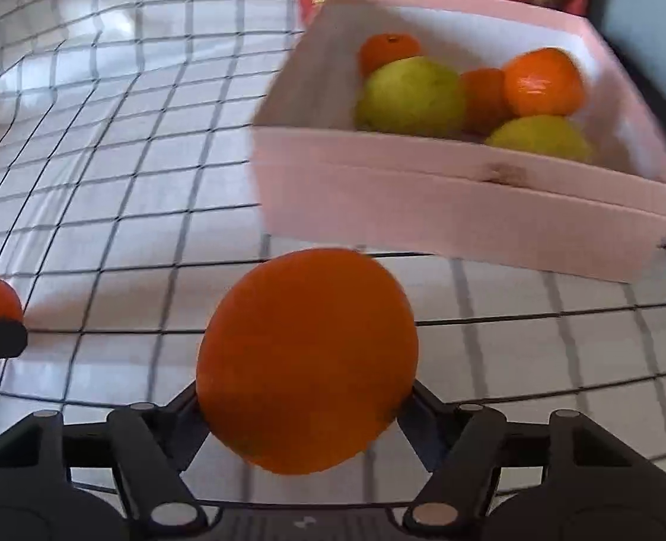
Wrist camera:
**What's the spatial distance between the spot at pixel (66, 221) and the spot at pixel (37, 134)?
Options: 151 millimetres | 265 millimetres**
151 millimetres

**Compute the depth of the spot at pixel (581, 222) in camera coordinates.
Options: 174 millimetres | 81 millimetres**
174 millimetres

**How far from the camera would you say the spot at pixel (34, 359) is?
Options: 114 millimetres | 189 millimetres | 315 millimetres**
189 millimetres

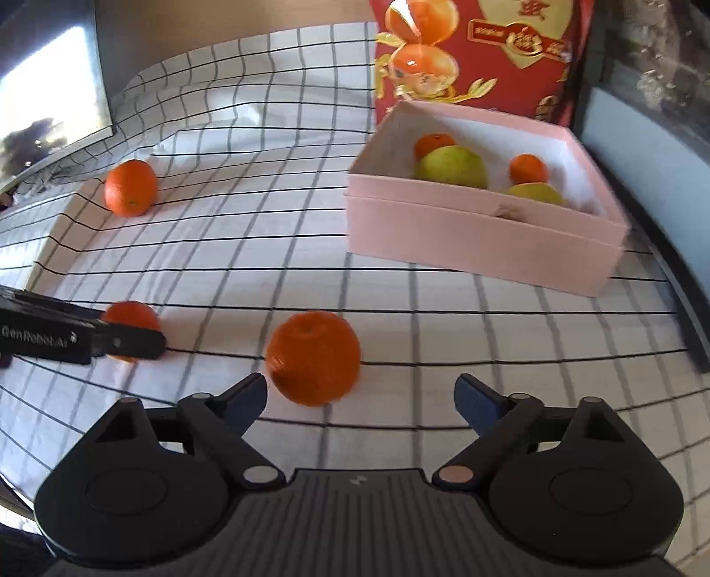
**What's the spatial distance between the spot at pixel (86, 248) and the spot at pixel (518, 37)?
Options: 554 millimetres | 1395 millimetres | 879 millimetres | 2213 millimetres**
554 millimetres

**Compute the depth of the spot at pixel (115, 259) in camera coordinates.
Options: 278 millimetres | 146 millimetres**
278 millimetres

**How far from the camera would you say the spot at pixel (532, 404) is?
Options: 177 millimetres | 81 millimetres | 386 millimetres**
81 millimetres

